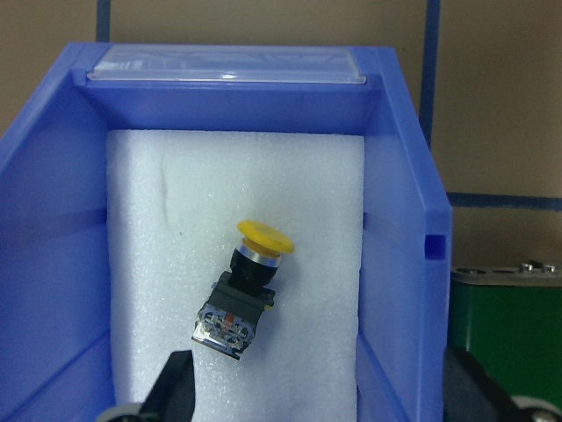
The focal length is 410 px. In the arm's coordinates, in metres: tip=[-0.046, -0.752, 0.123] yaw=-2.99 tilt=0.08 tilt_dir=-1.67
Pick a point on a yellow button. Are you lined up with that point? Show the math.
Yellow button: pixel (262, 235)
Spot straight below the gripper: (300, 293)
Gap right in the picture ~ -0.023 m
Gap up in the picture ~ 0.042 m
Picture right, in the arm's axes = (cos(yaw), sin(yaw)) = (cos(-2.99), sin(-2.99)) = (-0.989, -0.151)
Picture up, in the arm's axes = (-sin(yaw), cos(yaw)) = (0.151, -0.989)
Move = gap right * picture right + gap up * picture up = -0.023 * (-0.989, -0.151) + 0.042 * (0.151, -0.989) = (0.029, -0.038) m
New position = tip + move = (-0.046, -0.752) + (0.029, -0.038) = (-0.017, -0.790) m
Length of the move = sqrt(0.029**2 + (-0.038)**2) = 0.048 m
Lined up (within 0.02 m)? 0.048 >= 0.02, so no
